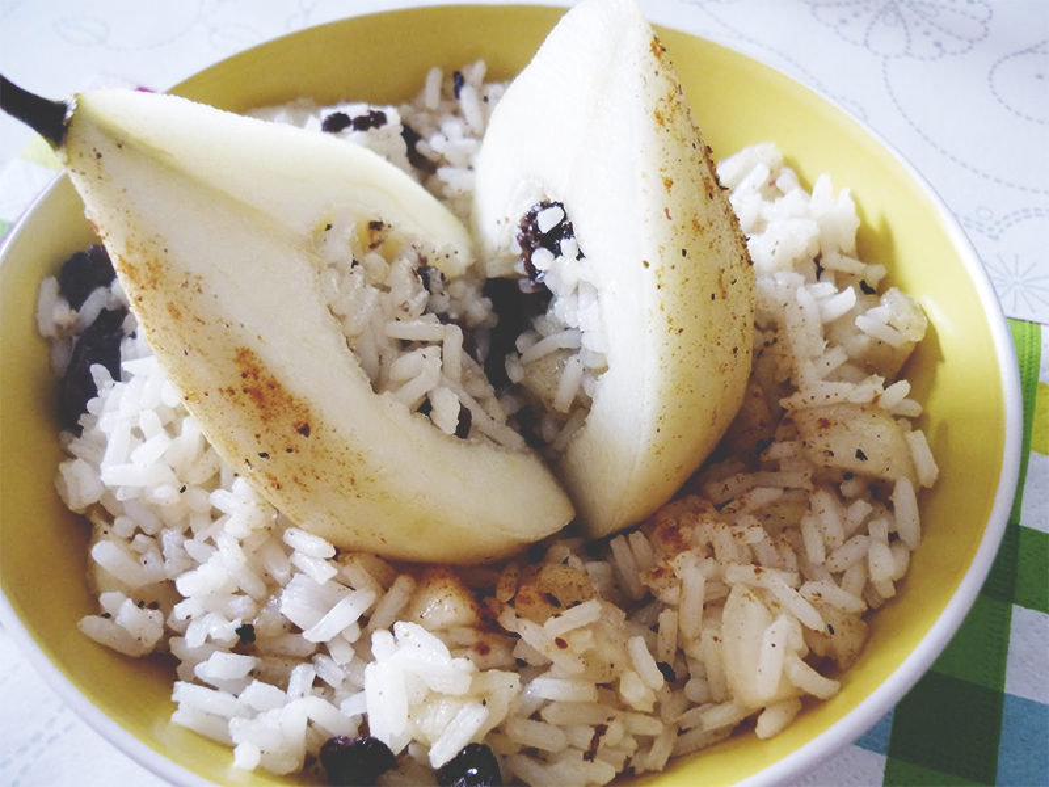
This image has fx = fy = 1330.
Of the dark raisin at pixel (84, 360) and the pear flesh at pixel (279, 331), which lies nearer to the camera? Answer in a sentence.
When the dark raisin at pixel (84, 360) and the pear flesh at pixel (279, 331) are compared by distance to the camera, the closer is the pear flesh.
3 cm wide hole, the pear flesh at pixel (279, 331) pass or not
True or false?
False
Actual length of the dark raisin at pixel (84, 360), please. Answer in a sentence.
Lengthwise, the dark raisin at pixel (84, 360) comes in at around 2 cm.
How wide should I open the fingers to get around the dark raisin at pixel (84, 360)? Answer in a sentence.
Edge to edge, the dark raisin at pixel (84, 360) spans 1 cm.
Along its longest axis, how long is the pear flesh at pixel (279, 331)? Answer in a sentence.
The estimate for the length of the pear flesh at pixel (279, 331) is 8 cm.
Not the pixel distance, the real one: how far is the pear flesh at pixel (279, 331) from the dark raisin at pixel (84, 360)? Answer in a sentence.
As the crow flies, the pear flesh at pixel (279, 331) to the dark raisin at pixel (84, 360) is 6 cm.
